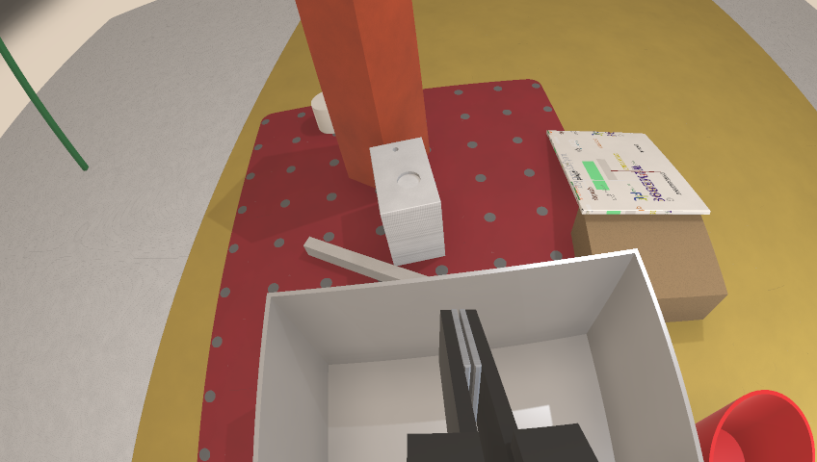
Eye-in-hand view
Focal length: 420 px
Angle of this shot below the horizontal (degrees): 53
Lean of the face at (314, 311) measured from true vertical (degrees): 0
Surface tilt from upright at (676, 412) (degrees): 0
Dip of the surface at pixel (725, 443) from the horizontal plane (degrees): 0
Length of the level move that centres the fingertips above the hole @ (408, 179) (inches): 6.9
